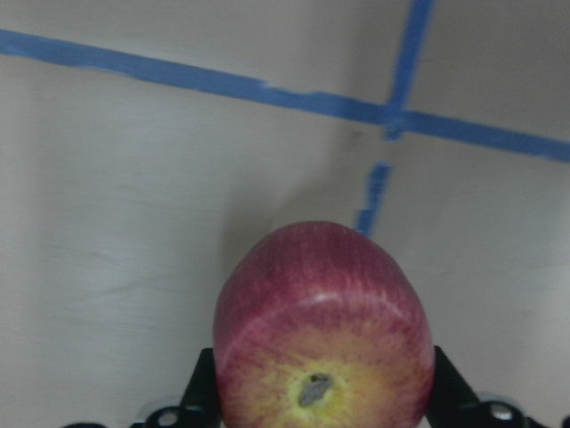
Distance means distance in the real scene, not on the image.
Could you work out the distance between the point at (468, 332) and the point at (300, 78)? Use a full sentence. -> The 3D distance between the point at (468, 332) and the point at (300, 78) comes to 17.7 cm.
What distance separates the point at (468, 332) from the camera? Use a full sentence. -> The depth of the point at (468, 332) is 24.7 cm.
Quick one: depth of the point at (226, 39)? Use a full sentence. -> In this image, the depth of the point at (226, 39) is roughly 19.3 cm.
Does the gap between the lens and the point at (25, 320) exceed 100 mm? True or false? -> true
